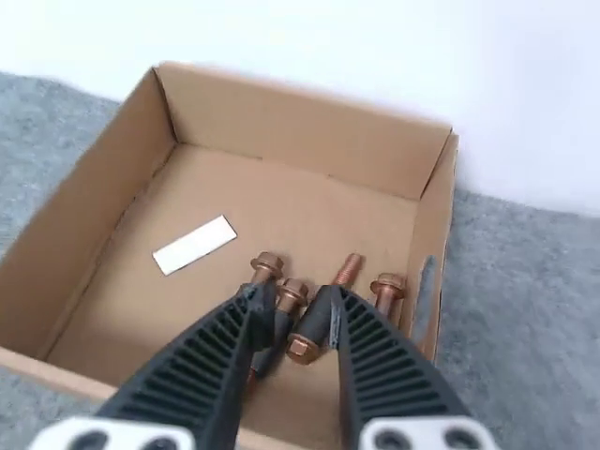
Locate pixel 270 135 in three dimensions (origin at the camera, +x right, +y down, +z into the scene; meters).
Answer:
(-0.026, -0.061, 0.284)

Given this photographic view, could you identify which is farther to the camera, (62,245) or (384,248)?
(384,248)

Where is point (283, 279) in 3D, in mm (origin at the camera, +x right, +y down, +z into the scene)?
(-15, 33, 257)

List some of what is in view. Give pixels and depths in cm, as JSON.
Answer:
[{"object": "cardboard box", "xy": [309, 131], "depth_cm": 27.2}, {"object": "bolt", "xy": [305, 346], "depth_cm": 22.4}]

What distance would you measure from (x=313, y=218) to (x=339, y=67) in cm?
9.7

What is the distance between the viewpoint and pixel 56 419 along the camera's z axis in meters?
0.213

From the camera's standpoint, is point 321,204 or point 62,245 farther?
point 321,204

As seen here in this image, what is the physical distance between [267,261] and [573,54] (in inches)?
7.76

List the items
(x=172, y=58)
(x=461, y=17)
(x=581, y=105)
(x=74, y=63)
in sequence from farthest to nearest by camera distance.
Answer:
(x=74, y=63) → (x=172, y=58) → (x=581, y=105) → (x=461, y=17)

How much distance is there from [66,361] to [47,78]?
24.1cm

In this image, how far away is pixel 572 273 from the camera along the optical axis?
0.910 ft

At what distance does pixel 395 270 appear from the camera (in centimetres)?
26.8

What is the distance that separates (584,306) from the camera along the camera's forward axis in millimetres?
265

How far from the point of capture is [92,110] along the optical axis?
1.082 ft

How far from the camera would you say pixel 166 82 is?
27.0 centimetres

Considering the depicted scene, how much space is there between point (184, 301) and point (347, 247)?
0.106 metres

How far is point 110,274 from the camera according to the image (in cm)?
25.3

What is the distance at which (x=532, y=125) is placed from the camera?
258 mm
